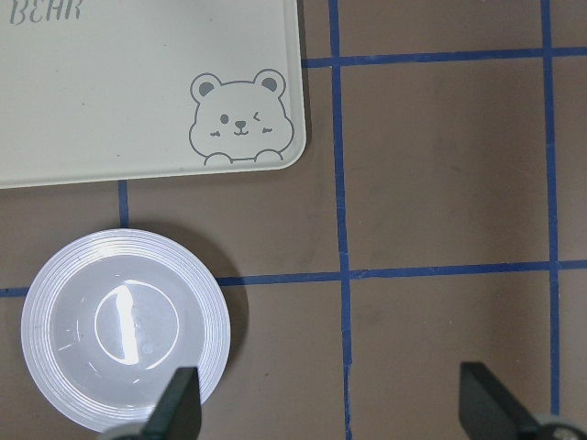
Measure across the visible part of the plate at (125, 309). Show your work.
Real size: about 22.1 cm
Edges: (25, 356), (221, 295)
Size in pixels = sqrt((221 - 25)^2 + (356 - 295)^2) = 205 px
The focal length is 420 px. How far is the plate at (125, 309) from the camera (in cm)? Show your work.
Depth = focal length * real size / size in pixels = 420 * 22.1 / 205 = 45.3 cm
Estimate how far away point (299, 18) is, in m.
0.469
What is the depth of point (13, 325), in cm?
48.0
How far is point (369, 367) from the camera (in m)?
0.484
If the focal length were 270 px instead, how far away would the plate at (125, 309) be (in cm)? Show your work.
Depth = focal length * real size / size in pixels = 270 * 22.1 / 205 = 29.1 cm
